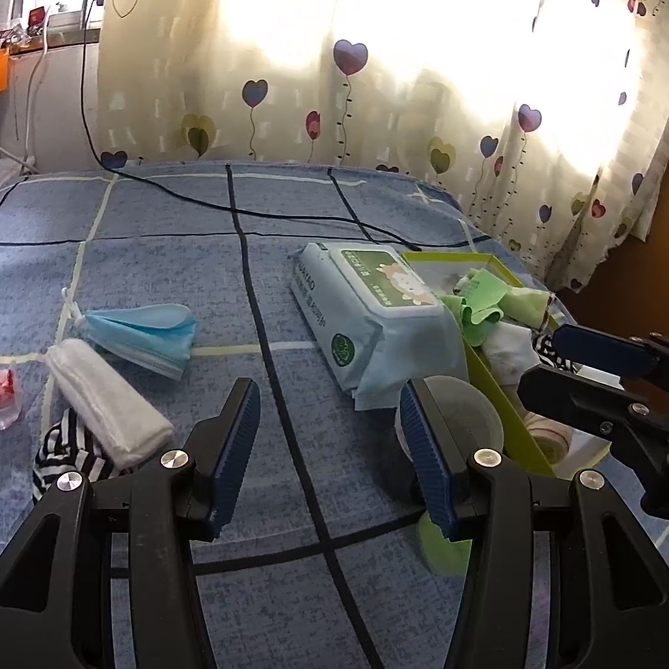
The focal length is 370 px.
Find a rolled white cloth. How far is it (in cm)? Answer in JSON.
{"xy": [109, 402], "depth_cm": 18.6}
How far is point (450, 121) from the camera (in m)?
0.632
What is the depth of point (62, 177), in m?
0.407
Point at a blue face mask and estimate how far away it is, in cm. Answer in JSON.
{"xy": [144, 336], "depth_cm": 23.3}
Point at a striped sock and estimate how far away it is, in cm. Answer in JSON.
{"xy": [67, 450], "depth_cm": 15.3}
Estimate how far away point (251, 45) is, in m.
0.444
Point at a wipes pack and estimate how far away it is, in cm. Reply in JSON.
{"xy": [377, 324], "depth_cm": 24.0}
